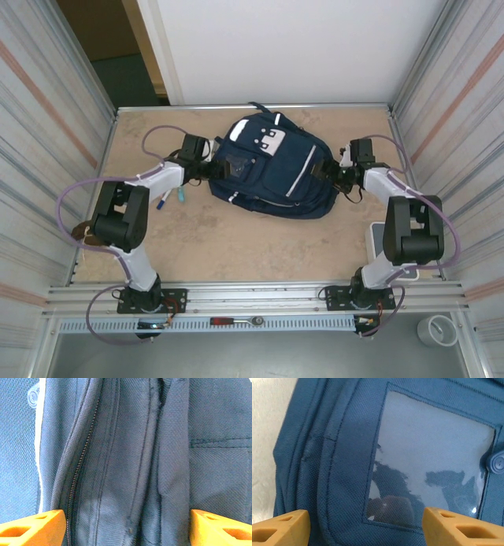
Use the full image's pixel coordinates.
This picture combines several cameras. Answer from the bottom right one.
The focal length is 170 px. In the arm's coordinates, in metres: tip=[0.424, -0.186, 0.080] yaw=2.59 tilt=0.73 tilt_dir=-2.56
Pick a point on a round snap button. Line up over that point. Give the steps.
Round snap button: pixel (498, 463)
Where the gripper would land: (360, 513)
Error right in the picture ≈ 0.116 m
Error up in the picture ≈ 0.035 m
Picture right, in the arm's axes = (cos(yaw), sin(yaw)) = (cos(2.59), sin(2.59)) = (-0.852, 0.524)
Picture up, in the arm's axes = (-sin(yaw), cos(yaw)) = (-0.524, -0.852)
Move = error right × picture right + error up × picture up = 0.116 × (-0.852, 0.524) + 0.035 × (-0.524, -0.852) = (-0.117, 0.031) m
Goal = tip + move = (0.424, -0.186) + (-0.117, 0.031) = (0.307, -0.155) m
Length of the move = √((-0.117)² + 0.031²) = 0.121 m
Lined up before the move (within 0.02 m)? 0.121 ≥ 0.02, so no
